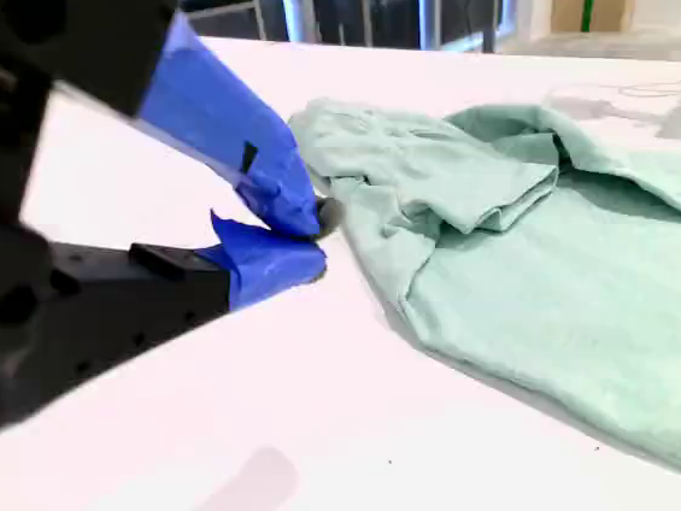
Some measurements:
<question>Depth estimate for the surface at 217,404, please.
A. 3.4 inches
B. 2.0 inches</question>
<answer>A. 3.4 inches</answer>
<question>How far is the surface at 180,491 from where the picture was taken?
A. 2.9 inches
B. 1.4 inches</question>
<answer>A. 2.9 inches</answer>
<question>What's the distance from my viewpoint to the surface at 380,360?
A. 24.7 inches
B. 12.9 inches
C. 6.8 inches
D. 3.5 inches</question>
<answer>D. 3.5 inches</answer>
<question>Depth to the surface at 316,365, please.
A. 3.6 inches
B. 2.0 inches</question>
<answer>A. 3.6 inches</answer>
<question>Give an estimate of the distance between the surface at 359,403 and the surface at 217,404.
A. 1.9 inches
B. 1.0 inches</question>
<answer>B. 1.0 inches</answer>
